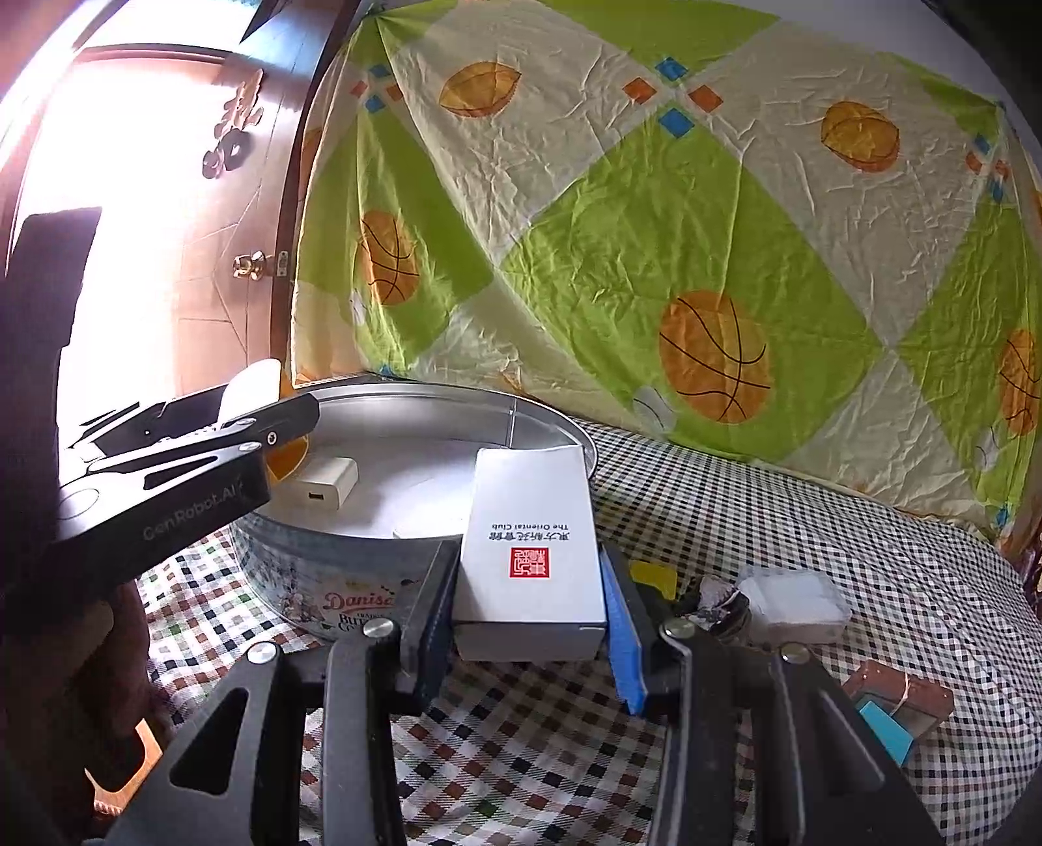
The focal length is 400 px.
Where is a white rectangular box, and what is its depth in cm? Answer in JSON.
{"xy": [531, 507], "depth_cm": 12.6}
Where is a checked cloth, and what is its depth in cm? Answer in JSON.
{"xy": [814, 507], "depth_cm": 37.4}
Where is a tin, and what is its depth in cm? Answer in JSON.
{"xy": [293, 579], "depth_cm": 15.0}
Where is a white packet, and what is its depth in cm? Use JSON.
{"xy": [791, 602], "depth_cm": 19.7}
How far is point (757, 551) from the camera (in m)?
0.29
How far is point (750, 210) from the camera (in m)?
0.36
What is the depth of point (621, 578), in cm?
9.6
